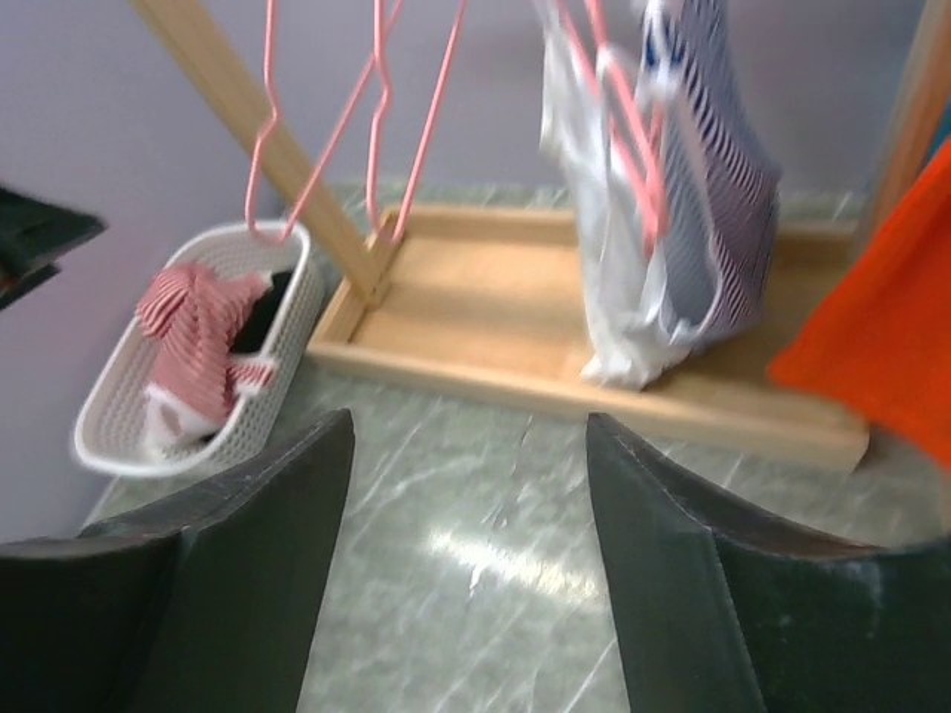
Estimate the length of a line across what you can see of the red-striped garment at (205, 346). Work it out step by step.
True size ≈ 17.6 cm
Edge pixels: (201, 265), (209, 421)
Size in the image = √((209 - 201)² + (421 - 265)²) = 156 px
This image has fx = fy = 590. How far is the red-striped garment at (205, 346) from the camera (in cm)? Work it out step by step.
Depth = focal length · true size / size in the image = 590 · 17.6 / 156 = 66.6 cm
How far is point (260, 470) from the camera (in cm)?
10.2
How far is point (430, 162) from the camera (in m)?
0.843
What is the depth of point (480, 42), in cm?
65.3
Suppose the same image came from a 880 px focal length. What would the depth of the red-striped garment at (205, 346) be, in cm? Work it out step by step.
Depth = focal length · true size / size in the image = 880 · 17.6 / 156 = 99.3 cm
